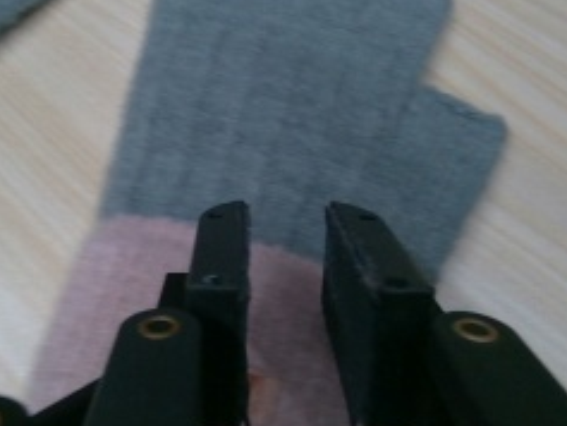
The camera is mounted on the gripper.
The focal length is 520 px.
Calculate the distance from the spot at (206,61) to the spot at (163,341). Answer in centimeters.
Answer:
About 11.4 centimetres
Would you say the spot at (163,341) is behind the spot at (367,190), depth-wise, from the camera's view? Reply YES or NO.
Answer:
NO
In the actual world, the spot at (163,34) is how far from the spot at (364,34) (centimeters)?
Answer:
About 6.4 centimetres
